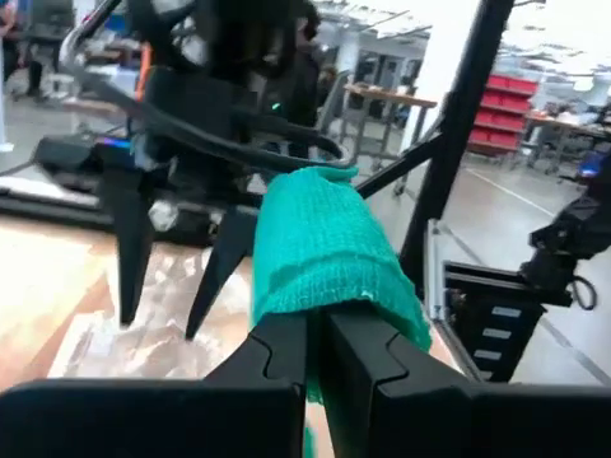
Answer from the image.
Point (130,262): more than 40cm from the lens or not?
no
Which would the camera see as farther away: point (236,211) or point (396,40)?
point (396,40)
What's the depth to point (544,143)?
about 479cm
